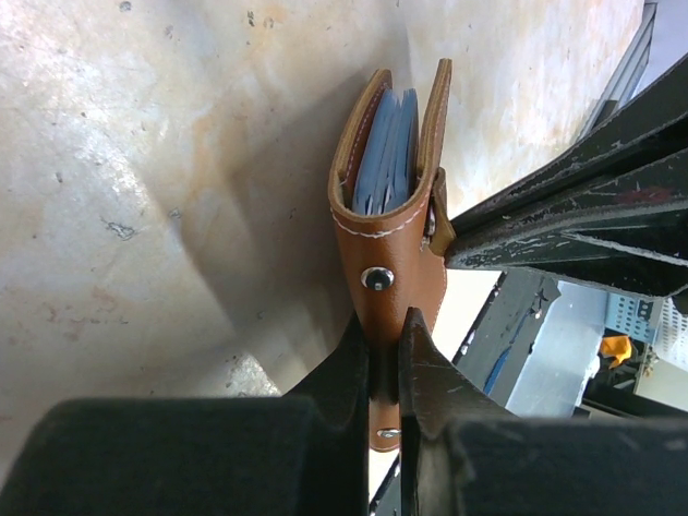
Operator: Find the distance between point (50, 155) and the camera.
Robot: 8.3 centimetres
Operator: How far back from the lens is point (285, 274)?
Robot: 13.6 centimetres
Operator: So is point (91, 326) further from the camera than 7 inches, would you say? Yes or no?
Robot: no
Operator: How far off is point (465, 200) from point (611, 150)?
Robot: 10.3 centimetres
